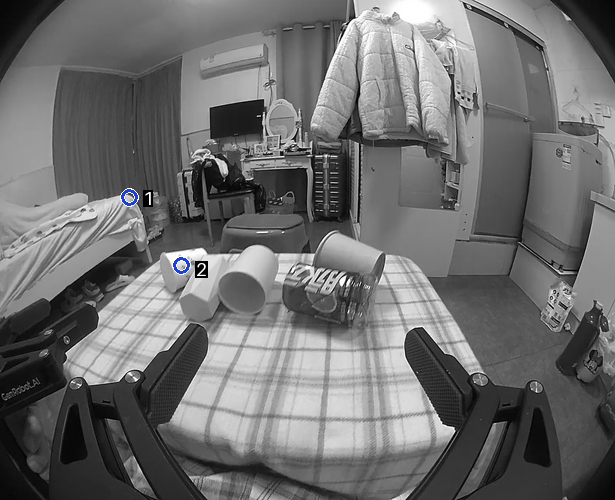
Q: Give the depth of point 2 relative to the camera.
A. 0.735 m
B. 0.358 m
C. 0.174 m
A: B.
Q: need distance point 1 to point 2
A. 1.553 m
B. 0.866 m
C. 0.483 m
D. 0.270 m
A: A.
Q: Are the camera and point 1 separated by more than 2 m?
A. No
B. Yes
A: A.
